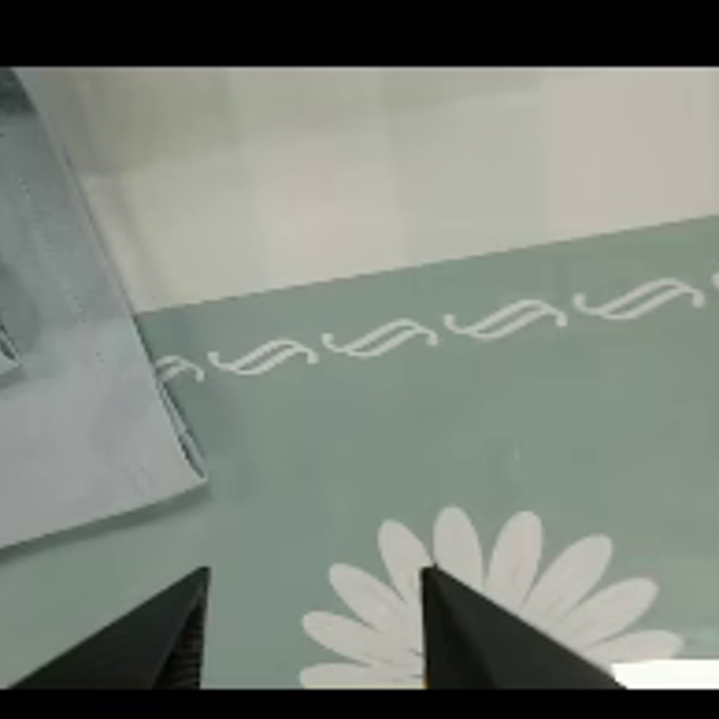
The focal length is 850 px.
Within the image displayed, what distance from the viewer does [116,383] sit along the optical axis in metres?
0.261

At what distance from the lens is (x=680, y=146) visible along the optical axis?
226 millimetres

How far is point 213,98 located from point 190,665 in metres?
0.151

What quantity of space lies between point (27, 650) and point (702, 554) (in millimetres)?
227

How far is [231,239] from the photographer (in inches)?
9.70

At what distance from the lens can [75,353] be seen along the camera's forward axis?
26.1 cm

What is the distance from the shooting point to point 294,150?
0.783ft

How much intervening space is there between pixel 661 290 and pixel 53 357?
0.589ft

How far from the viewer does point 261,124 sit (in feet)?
0.782

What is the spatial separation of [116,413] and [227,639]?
0.277 ft

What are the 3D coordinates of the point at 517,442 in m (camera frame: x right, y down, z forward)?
(0.046, 0.024, 0.249)

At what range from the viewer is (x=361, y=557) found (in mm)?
263

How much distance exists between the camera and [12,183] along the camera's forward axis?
25.2cm

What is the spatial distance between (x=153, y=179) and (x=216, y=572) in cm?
12.4

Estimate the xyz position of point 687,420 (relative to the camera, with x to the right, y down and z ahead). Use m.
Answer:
(0.091, 0.017, 0.242)

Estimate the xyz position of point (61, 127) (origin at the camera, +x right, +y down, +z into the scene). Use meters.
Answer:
(-0.086, -0.067, 0.246)

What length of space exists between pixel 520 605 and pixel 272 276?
12.5 cm

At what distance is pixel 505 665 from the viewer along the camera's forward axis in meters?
0.140
